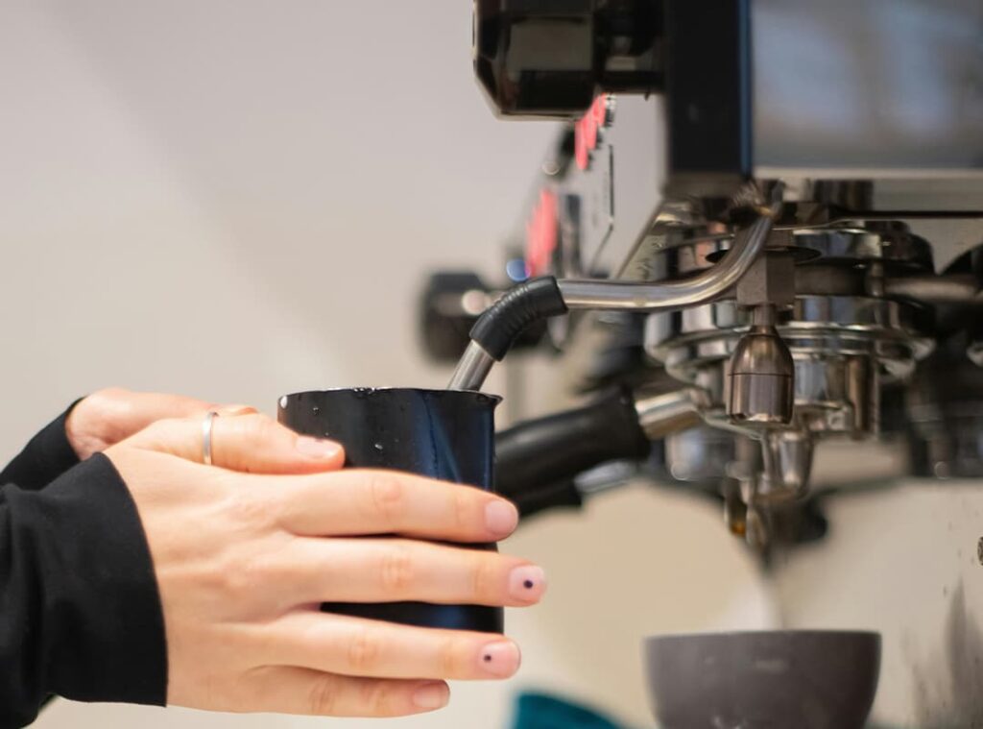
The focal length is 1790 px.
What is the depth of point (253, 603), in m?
0.66
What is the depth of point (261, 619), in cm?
65.9
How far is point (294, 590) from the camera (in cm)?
65.3
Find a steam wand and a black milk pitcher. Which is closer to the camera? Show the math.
Steam wand: pixel (602, 297), depth ≈ 72.6 cm
Black milk pitcher: pixel (411, 449), depth ≈ 65.2 cm
Compare the depths: 65.2 < 72.6
Closer: black milk pitcher
